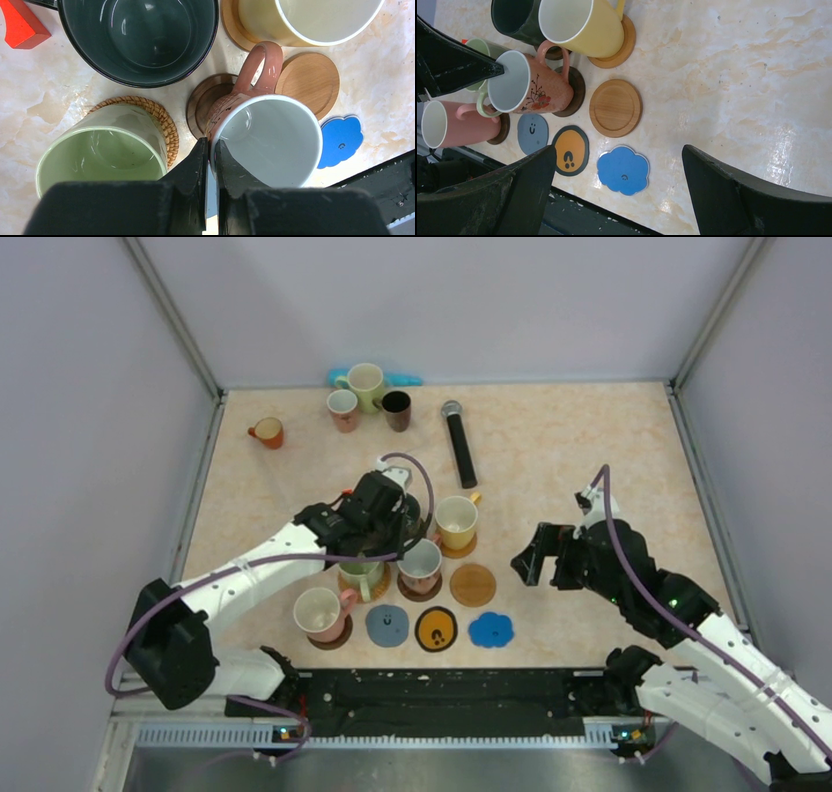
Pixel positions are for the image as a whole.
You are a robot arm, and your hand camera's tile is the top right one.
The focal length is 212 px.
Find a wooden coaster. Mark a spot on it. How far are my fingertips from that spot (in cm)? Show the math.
Where the fingertips would meet: pixel (619, 148), depth ≈ 14.9 cm
Wooden coaster: pixel (614, 107), depth ≈ 32.7 cm
Forward = object depth - fingertip depth = 32.7 - 14.9 = 17.8 cm
Right of the fingertips ≈ -1.1 cm
Down from the fingertips ≈ -3.8 cm
Straight-line distance = √(forward² + right² + down²) = √(17.8² + (-1.1)² + (-3.8)²) = 18.2 cm
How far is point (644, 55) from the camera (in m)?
0.32
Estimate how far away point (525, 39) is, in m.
0.32
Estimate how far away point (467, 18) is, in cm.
50.9
